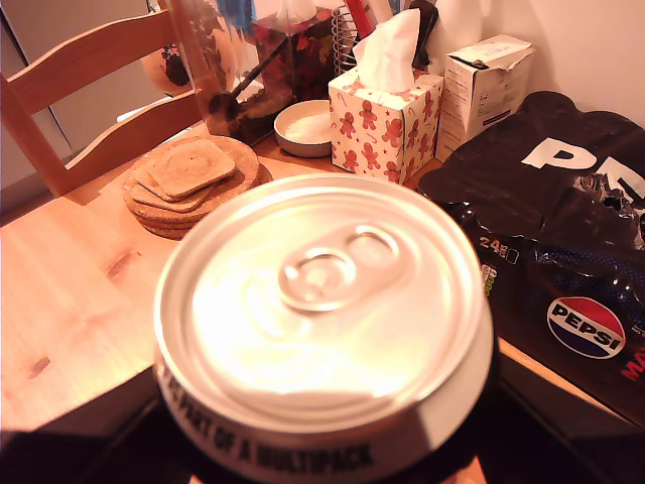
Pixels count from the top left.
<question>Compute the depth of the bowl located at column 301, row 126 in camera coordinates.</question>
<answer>The depth is 72 centimeters.</answer>
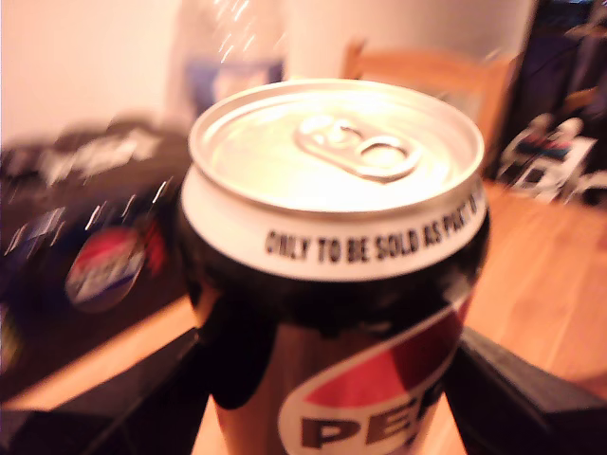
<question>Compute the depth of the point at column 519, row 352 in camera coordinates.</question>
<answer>The depth is 38 centimeters.</answer>
